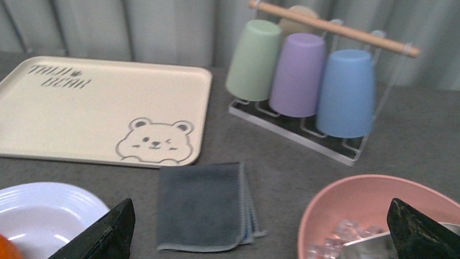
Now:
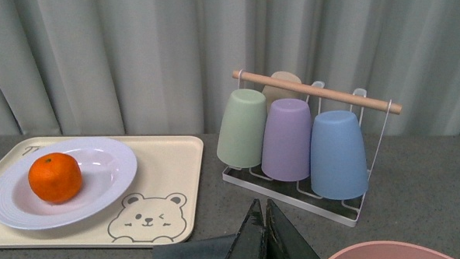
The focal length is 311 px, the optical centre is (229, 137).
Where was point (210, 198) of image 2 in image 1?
[215, 129]
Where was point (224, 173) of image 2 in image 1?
[230, 106]
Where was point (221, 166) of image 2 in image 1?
[228, 99]
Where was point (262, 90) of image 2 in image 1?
[278, 23]
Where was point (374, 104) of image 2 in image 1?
[392, 46]
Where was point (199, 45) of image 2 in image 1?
out of view
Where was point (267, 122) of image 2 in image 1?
[280, 56]
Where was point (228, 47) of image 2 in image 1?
out of view
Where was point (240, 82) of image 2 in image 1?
[256, 13]
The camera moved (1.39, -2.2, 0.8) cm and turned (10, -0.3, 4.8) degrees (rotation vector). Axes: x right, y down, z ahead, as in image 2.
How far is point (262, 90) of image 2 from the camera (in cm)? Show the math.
Same point in image 1: (278, 23)
Lens distortion: small
Corrected for the turn = (278, 23) rotated by (-10, 0.3, -4.8) degrees = (270, 78)
Disparity in y = 78 - 90 = -12 px
Pixels from centre = 78 - 137 = -59 px
Depth = (focal length * move down - pixels from centre * move ahead) / disparity = (311 * (-2.2) - (-59) * 0.8) / (-12) = (-684.2 - (-47.2)) / (-12) = -637 / (-12) = 53.1 cm
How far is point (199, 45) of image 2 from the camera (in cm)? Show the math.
Same point in image 1: out of view, so can't triangulate
Estimated depth ≈ 60.5 cm
